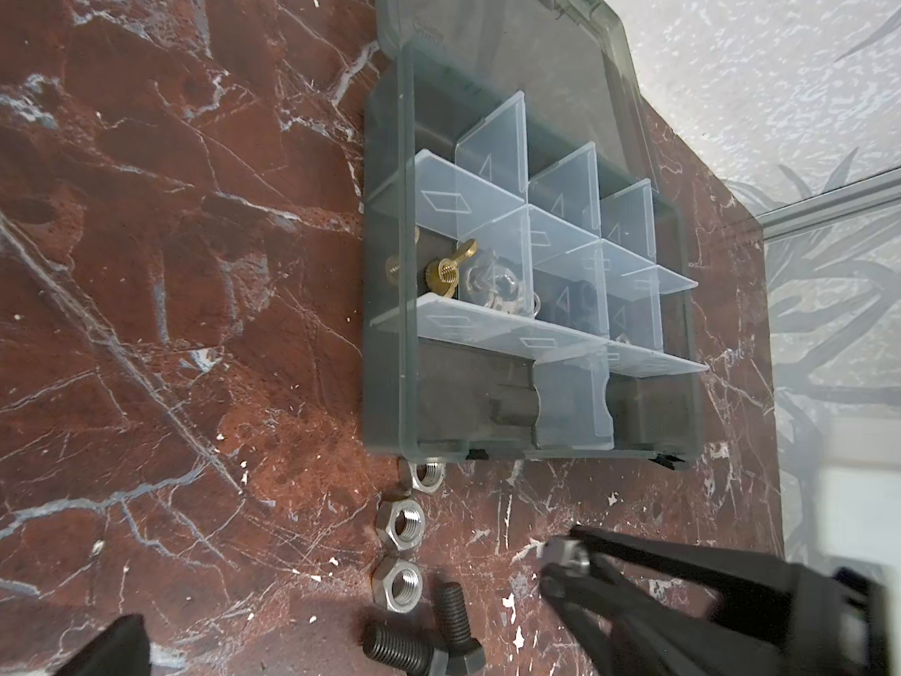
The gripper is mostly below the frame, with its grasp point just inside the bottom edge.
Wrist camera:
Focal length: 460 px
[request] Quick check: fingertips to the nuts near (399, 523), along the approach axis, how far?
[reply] around 13.0 cm
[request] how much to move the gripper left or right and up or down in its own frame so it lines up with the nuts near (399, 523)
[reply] 1.1 cm right, then 8.7 cm down
